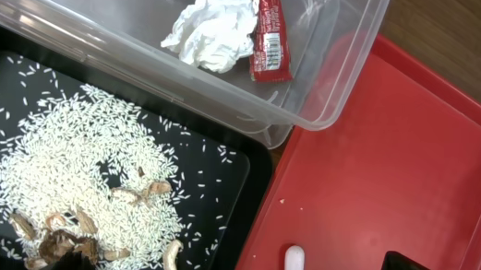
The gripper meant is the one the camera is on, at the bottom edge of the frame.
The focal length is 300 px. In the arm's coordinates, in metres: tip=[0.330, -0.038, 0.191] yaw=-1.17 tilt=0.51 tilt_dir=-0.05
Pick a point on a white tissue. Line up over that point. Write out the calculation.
White tissue: at (210, 38)
Spot straight below the gripper: (186, 197)
Gap right in the image ~ 0.016 m
Gap up in the image ~ 0.142 m
Image right, in the arm's axes = (cos(yaw), sin(yaw)) = (cos(-1.17), sin(-1.17)) = (0.390, -0.921)
Image up, in the arm's axes = (-sin(yaw), cos(yaw)) = (0.921, 0.390)
Move = gap right * image right + gap up * image up = 0.016 * (0.390, -0.921) + 0.142 * (0.921, 0.390) = (0.137, 0.041) m
New position = tip + move = (0.330, -0.038) + (0.137, 0.041) = (0.467, 0.003) m
Distance to move = sqrt(0.137**2 + 0.041**2) = 0.143 m
Lined up to begin with (within 0.02 m)? 0.143 >= 0.02, so no
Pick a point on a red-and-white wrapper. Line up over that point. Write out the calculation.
Red-and-white wrapper: at (270, 56)
Spot straight below the gripper: (186, 197)
Gap right in the image ~ 0.074 m
Gap up in the image ~ 0.134 m
Image right, in the arm's axes = (cos(yaw), sin(yaw)) = (cos(-1.17), sin(-1.17)) = (0.390, -0.921)
Image up, in the arm's axes = (-sin(yaw), cos(yaw)) = (0.921, 0.390)
Move = gap right * image right + gap up * image up = 0.074 * (0.390, -0.921) + 0.134 * (0.921, 0.390) = (0.152, -0.016) m
New position = tip + move = (0.330, -0.038) + (0.152, -0.016) = (0.482, -0.054) m
Distance to move = sqrt(0.152**2 + (-0.016)**2) = 0.153 m
Lined up to begin with (within 0.02 m)? 0.153 >= 0.02, so no
